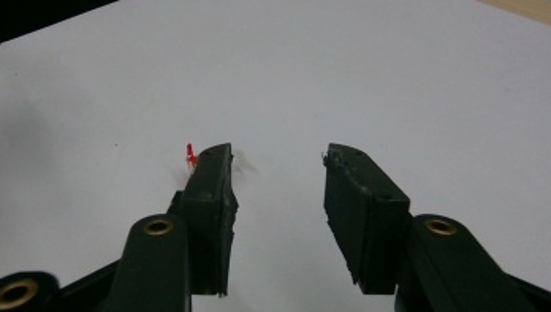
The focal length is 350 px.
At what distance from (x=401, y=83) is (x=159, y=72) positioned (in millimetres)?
184

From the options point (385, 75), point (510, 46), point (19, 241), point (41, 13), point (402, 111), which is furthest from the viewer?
point (41, 13)

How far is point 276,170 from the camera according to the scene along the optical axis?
0.670 feet

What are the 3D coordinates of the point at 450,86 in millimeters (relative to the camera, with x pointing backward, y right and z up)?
(-255, 125, 50)

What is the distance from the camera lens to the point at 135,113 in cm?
23.4

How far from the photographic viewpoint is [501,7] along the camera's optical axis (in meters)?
0.35

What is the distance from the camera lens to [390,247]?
7.8cm

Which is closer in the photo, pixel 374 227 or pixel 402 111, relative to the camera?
pixel 374 227

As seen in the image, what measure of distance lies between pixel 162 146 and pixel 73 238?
7.3 centimetres

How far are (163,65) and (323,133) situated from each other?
14.1 centimetres

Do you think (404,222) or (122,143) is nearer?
(404,222)

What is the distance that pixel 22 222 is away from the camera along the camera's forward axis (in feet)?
0.58

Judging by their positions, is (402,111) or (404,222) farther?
(402,111)

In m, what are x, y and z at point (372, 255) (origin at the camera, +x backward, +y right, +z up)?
(-0.078, 0.021, -0.022)

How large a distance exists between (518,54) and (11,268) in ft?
1.21

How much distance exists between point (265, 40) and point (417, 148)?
0.15 meters

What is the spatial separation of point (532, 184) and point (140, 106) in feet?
0.81

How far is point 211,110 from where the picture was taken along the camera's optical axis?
0.777ft

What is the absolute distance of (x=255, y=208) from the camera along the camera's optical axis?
0.19 meters

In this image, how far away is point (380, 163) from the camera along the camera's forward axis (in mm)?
208

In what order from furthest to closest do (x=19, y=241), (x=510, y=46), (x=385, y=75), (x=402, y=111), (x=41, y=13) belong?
(x=41, y=13) → (x=510, y=46) → (x=385, y=75) → (x=402, y=111) → (x=19, y=241)

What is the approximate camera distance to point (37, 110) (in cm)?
23.5

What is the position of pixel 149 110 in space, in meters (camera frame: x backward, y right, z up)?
(-0.236, -0.089, 0.032)
